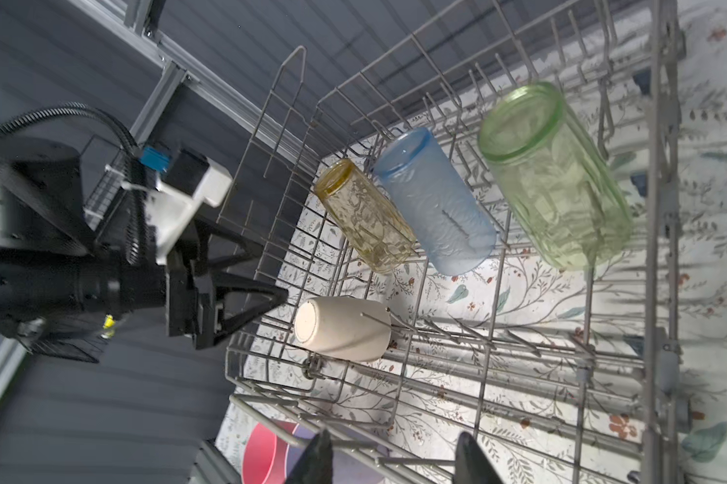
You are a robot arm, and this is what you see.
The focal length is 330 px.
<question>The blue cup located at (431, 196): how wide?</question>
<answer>6.9 cm wide.</answer>
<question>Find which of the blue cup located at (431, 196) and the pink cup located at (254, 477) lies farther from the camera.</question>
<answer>The pink cup, by depth.</answer>
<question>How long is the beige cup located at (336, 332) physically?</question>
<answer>11.8 cm or so.</answer>
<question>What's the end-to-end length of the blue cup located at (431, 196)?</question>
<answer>It measures roughly 14.9 cm.</answer>
